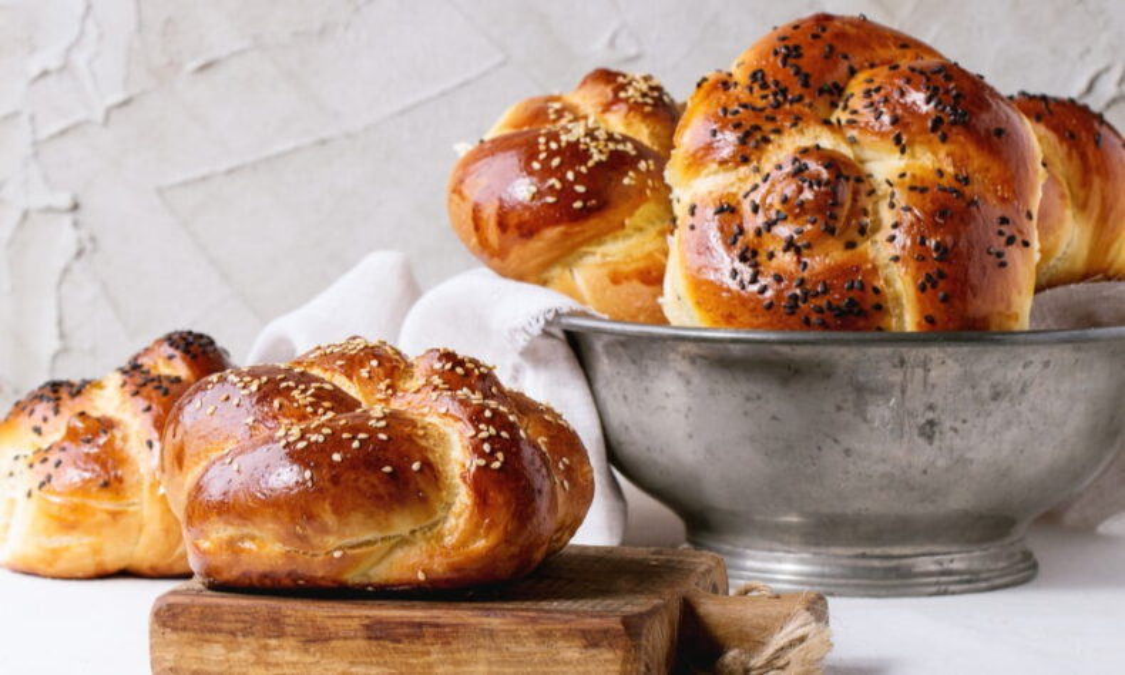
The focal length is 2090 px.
**Using depth, how far is the small bread roll at (x=576, y=192) from the metal bowl pedestal base at (x=879, y=570)? Roughly is fine.**
172 mm

**Given the challah bread at (x=372, y=474) and the small bread roll at (x=576, y=192), return the one closer to the camera.**
The challah bread

**How far into the scene is the metal bowl pedestal base, counting from the camera? Roughly is fine.**
680 mm

**The point at (x=929, y=558) is how far from the camera? Roughly is fine.**
683 mm

**Determine whether the point at (x=47, y=470) is located at a distance greater than 290 mm from the camera. (Y/N)**
Y

**distance camera the point at (x=778, y=409)
Roughly is fine.**
663 mm

**How far away from the viewer does the point at (x=910, y=392) sit? Roughly is fine.**
652 mm

